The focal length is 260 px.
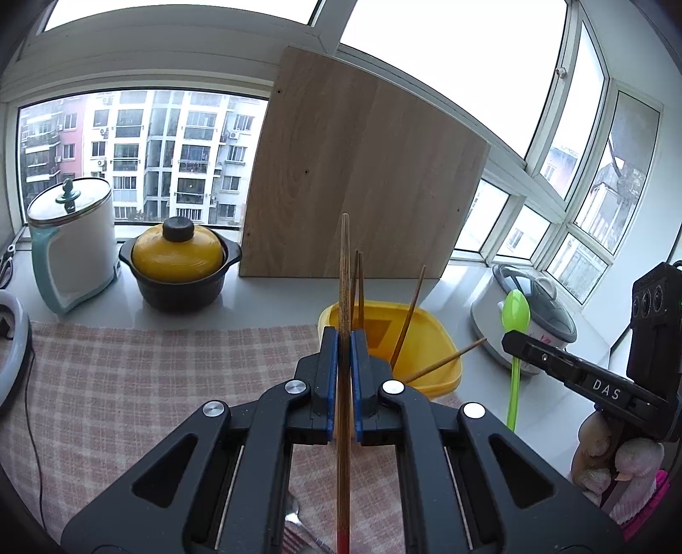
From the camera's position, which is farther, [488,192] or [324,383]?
[488,192]

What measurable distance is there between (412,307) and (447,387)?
0.107 m

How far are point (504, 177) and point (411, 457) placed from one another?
0.900 metres

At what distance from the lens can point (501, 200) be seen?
874mm

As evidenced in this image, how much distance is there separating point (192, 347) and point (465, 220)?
0.687 meters

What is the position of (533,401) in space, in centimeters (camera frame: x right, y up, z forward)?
(42.0, -29.1, 40.6)

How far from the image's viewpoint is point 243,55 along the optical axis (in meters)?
0.289

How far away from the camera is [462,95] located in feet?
1.829

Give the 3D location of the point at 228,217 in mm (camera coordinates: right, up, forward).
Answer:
(-250, 112, 533)

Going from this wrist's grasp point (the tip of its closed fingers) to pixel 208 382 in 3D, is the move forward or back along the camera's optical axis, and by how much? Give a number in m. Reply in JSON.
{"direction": "forward", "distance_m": 0.142}

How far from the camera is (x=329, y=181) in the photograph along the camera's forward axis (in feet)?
1.456

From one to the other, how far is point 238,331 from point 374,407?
33.0cm

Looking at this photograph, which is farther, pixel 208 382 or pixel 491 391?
pixel 491 391

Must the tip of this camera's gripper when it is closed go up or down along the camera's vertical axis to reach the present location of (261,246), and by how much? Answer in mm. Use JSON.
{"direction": "up", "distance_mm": 74}

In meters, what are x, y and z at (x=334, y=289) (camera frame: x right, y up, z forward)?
(-0.015, -0.040, 0.530)

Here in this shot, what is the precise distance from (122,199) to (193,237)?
26.7 cm

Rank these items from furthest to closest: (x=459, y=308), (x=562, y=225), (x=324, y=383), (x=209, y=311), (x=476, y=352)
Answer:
1. (x=562, y=225)
2. (x=459, y=308)
3. (x=476, y=352)
4. (x=209, y=311)
5. (x=324, y=383)

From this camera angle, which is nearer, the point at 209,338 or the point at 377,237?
the point at 209,338

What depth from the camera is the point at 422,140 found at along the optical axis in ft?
1.560

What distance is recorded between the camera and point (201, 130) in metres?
0.402

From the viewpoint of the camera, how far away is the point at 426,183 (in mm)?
536

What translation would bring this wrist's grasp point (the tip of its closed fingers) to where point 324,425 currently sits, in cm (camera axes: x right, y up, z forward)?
(-0.5, -1.1, -6.3)

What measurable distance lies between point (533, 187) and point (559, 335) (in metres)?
0.709

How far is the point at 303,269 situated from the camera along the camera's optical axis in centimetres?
51.5

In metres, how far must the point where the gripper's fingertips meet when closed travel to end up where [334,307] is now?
0.128

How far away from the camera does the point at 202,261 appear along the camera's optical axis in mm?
328

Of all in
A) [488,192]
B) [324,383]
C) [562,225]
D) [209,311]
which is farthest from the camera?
[562,225]
